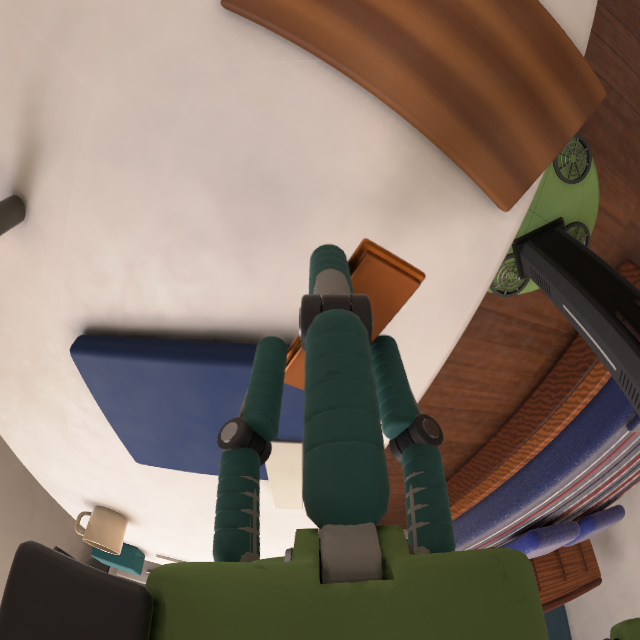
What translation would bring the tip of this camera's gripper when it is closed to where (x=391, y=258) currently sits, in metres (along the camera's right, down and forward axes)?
(0.023, -0.030, -0.012)

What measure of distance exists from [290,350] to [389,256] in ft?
0.197

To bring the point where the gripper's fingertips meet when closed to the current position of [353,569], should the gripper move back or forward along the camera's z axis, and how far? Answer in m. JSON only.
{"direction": "back", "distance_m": 0.096}

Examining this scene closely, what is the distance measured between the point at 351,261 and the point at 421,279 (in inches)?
1.14

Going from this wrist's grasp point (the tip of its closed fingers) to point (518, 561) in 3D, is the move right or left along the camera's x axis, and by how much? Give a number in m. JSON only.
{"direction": "right", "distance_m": 0.028}

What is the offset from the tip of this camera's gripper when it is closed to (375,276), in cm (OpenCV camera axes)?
(1.7, -2.3, -1.1)

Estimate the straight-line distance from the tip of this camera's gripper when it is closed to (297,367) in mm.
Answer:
25

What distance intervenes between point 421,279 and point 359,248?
2.8 cm

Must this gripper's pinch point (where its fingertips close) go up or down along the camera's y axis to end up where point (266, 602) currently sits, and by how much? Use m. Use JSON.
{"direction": "down", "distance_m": 0.026}

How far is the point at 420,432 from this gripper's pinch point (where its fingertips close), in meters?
0.051

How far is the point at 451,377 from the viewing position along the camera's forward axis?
135.4cm

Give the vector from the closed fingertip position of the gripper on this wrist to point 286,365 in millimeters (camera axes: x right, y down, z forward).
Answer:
(-18, 13, 17)

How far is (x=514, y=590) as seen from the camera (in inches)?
1.18

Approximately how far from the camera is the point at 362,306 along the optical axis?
0.241 ft

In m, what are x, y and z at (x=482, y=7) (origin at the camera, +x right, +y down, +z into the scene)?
(0.091, -0.175, 0.110)

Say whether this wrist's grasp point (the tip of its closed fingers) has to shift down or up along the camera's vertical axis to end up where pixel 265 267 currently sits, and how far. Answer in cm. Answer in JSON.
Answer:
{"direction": "up", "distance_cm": 4.4}

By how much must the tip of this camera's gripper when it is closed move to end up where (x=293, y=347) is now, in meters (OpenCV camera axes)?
(-0.015, 0.005, 0.014)

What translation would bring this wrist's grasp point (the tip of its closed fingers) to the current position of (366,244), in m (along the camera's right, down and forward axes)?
(0.013, -0.034, -0.015)

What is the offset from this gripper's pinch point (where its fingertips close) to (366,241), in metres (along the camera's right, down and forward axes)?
(0.013, -0.035, -0.015)

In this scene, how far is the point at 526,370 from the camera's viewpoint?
1.346 metres
